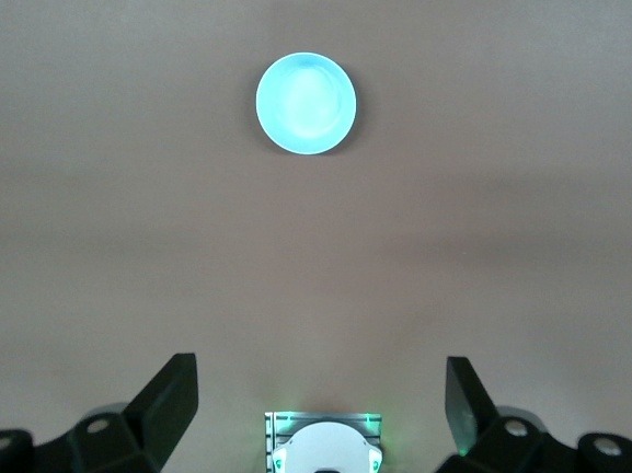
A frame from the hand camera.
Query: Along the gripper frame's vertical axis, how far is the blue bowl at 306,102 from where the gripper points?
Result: Up 0.156 m
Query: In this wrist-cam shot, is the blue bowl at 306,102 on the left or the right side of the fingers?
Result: Left
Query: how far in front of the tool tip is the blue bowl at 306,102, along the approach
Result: Approx. 0.409 m
